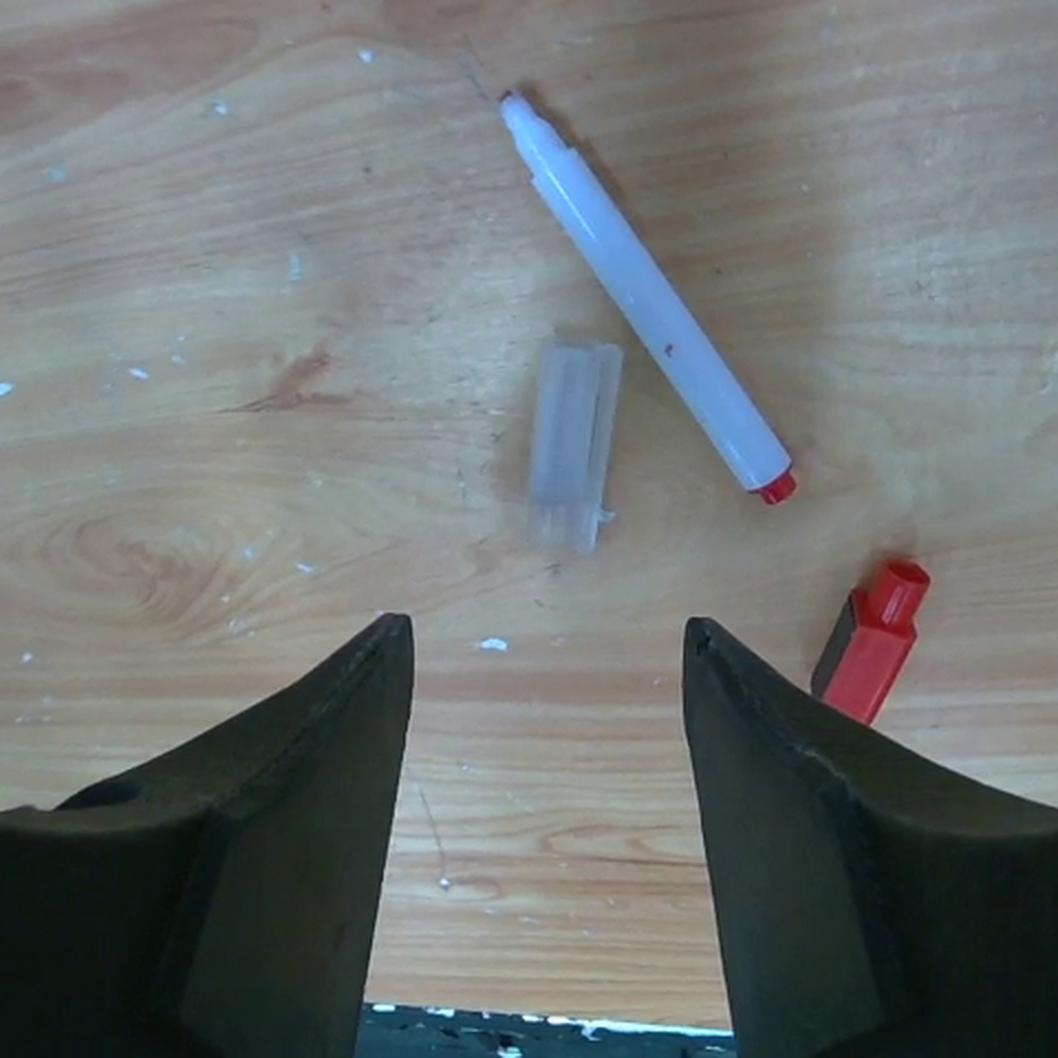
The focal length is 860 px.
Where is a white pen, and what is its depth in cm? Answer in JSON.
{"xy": [563, 177], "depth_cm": 13.9}
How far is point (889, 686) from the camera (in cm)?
16.6
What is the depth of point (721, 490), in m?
0.167
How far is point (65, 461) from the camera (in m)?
0.196
